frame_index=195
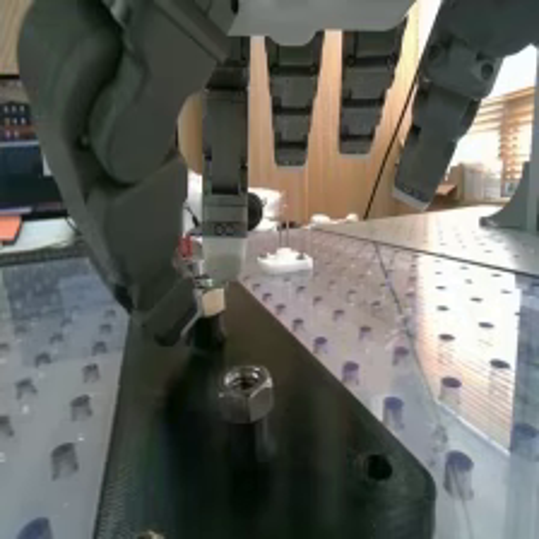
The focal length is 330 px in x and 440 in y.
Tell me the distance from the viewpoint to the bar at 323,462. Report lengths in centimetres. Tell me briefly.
Maybe 7.6 centimetres.
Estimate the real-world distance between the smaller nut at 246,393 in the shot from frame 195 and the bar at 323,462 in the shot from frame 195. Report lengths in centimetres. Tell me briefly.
About 2.2 centimetres apart.
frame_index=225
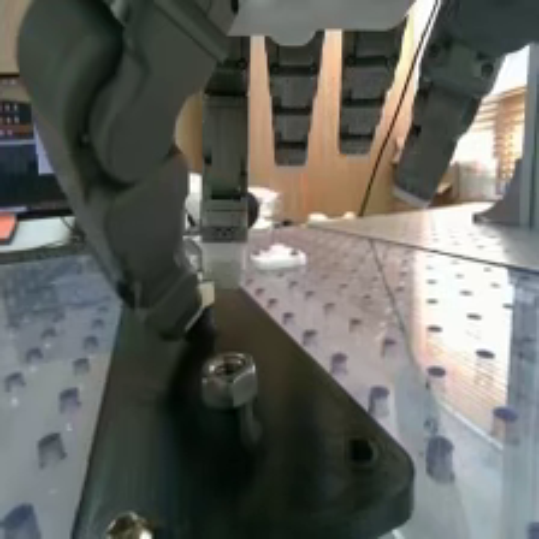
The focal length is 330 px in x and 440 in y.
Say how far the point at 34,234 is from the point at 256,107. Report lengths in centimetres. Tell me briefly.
179.9 centimetres
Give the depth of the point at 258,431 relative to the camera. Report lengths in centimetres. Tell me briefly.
Close to 8.2 centimetres.
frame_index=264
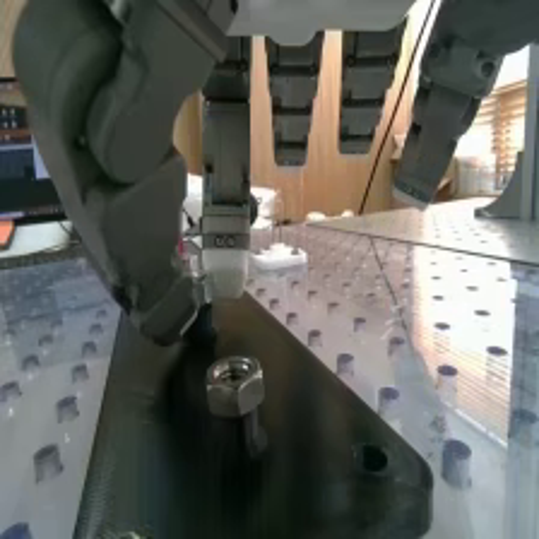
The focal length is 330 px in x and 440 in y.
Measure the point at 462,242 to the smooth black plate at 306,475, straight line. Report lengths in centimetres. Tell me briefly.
About 28.9 centimetres, straight-line.
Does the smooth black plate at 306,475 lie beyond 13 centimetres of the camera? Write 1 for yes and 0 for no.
0
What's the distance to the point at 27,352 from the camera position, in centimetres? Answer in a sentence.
I'd say 16.1 centimetres.
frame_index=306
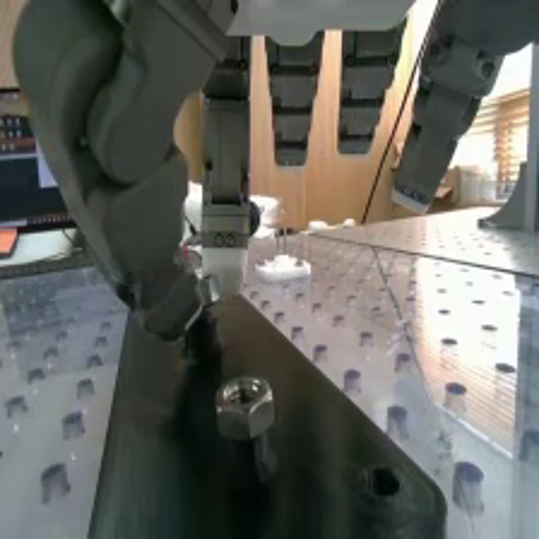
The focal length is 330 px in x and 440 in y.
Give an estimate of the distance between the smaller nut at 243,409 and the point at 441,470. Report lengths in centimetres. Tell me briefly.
Straight line: 5.2 centimetres.
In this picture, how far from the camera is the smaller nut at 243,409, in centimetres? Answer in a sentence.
I'd say 7.0 centimetres.
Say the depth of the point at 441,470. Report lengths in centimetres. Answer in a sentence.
That's 8.2 centimetres.
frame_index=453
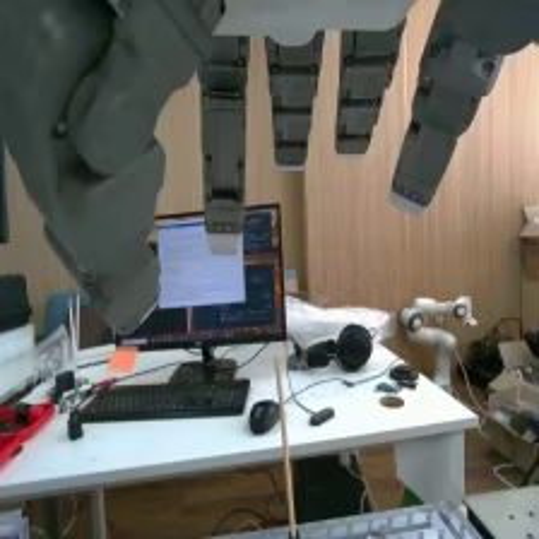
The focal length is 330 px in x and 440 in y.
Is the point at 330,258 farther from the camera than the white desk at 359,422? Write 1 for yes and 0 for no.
1
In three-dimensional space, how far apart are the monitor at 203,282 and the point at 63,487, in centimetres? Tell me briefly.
Somewhere around 52.3 centimetres.
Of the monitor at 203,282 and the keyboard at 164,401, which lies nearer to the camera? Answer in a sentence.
The keyboard is the nearer one.
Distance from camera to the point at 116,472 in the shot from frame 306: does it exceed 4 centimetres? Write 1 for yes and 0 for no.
1
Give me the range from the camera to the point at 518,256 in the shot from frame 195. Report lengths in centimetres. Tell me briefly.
About 27.0 centimetres from the camera.
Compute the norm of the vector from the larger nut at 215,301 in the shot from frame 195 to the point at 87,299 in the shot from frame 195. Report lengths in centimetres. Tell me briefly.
Roughly 15.7 centimetres in a straight line.
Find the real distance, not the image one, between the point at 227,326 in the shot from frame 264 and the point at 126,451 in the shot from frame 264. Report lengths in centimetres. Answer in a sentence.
It's about 6.9 centimetres.
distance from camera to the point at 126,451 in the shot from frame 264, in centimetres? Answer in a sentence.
That's 7.9 centimetres.
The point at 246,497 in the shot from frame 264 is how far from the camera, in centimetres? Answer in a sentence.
It's 6.5 centimetres away.
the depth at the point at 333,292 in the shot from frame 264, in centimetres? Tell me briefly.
About 19.9 centimetres from the camera.
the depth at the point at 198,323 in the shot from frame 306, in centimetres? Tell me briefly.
Depth: 13.2 centimetres.
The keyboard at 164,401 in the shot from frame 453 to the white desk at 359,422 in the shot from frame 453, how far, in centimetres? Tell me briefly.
Roughly 49.5 centimetres.
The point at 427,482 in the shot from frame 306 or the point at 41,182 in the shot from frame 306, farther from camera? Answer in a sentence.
The point at 41,182 in the shot from frame 306 is further away.
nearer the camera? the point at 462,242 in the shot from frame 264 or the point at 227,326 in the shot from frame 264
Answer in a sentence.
The nearer one is the point at 227,326 in the shot from frame 264.
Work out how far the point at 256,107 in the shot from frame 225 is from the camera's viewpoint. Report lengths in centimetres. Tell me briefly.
Somewhere near 259.7 centimetres.
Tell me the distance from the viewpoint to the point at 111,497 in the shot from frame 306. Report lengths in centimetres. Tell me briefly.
Maybe 7.2 centimetres.
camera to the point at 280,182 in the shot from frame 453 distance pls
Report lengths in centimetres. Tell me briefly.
About 260.8 centimetres from the camera.
